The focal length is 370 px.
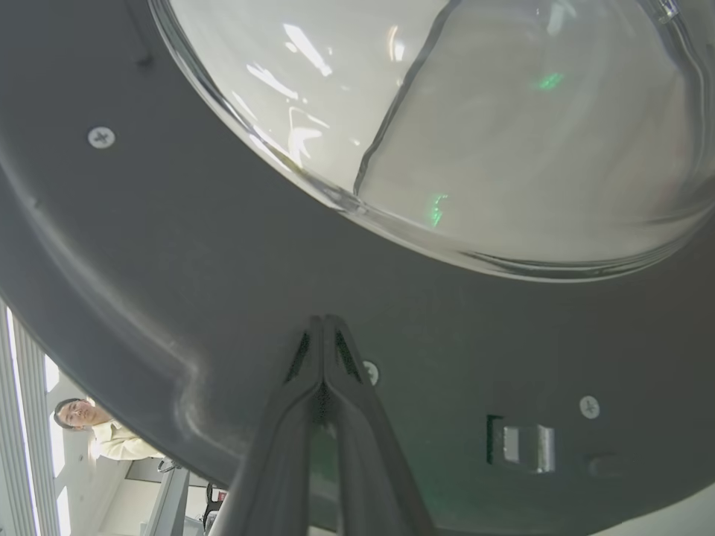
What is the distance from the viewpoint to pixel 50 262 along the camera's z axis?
80mm

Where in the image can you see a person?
[118,442]

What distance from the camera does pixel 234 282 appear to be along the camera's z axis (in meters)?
0.094

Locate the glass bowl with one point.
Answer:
(468, 112)

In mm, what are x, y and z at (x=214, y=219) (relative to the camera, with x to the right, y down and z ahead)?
(-39, -13, 95)

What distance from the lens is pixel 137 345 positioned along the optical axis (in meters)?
0.081

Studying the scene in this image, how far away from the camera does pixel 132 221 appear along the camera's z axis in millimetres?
89

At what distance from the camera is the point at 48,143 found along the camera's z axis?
0.086 metres

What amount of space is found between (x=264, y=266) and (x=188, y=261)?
0.78 inches

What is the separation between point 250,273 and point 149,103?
0.194 ft

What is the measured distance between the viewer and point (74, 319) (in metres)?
0.080

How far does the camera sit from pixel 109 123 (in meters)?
0.091

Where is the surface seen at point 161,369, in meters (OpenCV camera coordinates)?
(-0.047, 0.024, 0.082)

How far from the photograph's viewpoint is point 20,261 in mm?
80

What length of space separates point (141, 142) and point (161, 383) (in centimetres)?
6.5
